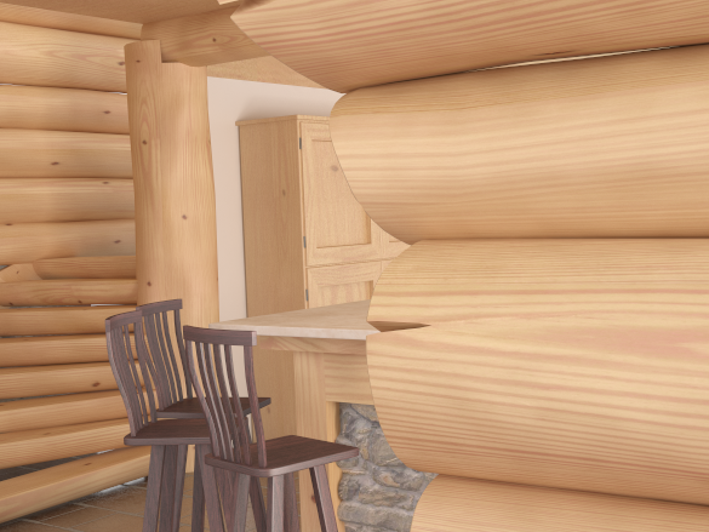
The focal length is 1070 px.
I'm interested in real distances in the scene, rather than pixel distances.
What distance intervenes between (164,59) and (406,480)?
161 inches

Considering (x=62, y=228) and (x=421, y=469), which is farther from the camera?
(x=62, y=228)

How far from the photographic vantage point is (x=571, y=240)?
6.33 feet

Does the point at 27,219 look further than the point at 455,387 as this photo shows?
Yes

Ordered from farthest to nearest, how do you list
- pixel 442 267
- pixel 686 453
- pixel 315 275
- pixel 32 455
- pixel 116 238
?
pixel 116 238 > pixel 315 275 > pixel 32 455 > pixel 442 267 > pixel 686 453

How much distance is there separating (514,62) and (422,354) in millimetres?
595

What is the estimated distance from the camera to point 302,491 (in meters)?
4.42

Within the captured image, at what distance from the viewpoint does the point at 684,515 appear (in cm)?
177

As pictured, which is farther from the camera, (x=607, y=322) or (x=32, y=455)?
(x=32, y=455)

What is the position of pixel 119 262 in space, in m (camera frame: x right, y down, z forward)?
(-1.66, -0.03, 7.66)

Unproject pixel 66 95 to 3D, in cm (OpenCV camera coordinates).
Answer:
(-220, -130, 823)

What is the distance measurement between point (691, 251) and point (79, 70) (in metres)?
7.19

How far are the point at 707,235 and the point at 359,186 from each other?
684 mm

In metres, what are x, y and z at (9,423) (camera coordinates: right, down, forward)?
(-2.14, 0.97, 6.76)

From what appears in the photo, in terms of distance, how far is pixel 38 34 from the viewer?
7.97 metres

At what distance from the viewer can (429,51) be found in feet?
6.50

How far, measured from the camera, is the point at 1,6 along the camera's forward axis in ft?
25.4

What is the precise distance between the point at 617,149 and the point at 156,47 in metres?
5.81

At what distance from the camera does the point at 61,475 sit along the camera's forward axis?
653 cm

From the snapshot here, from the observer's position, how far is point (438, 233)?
2110mm

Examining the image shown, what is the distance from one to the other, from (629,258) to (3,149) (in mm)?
6754

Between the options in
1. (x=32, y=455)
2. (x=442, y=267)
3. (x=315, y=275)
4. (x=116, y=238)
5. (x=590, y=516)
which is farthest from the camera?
(x=116, y=238)

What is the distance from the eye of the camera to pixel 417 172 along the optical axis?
6.71 ft
